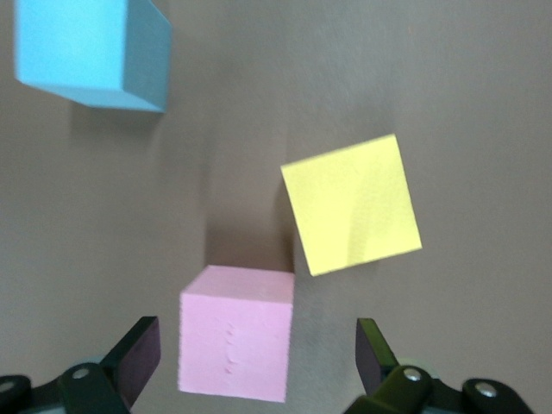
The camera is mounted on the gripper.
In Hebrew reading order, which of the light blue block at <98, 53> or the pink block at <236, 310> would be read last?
The light blue block.
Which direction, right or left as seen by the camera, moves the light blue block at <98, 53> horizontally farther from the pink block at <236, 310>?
Left.
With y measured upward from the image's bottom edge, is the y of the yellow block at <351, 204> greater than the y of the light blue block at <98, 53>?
No.
